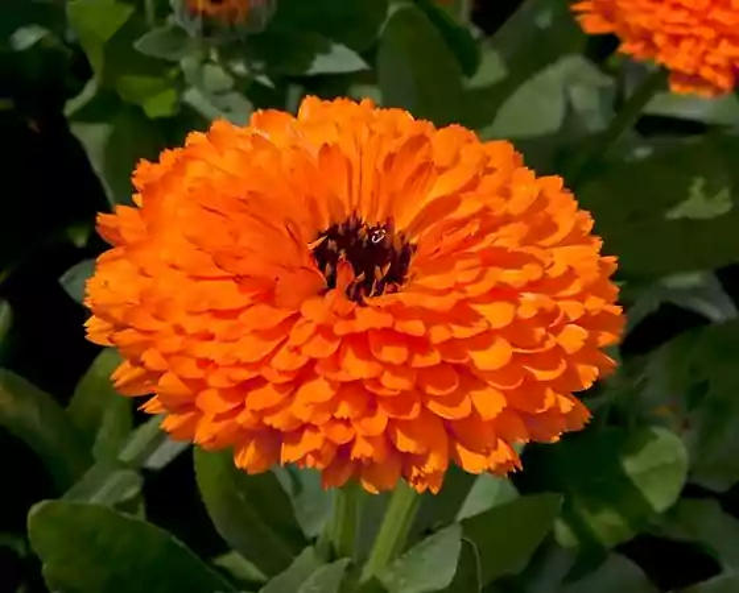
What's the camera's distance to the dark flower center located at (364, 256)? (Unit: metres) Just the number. 0.239
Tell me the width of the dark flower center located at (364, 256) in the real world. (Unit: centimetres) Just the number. 1.2
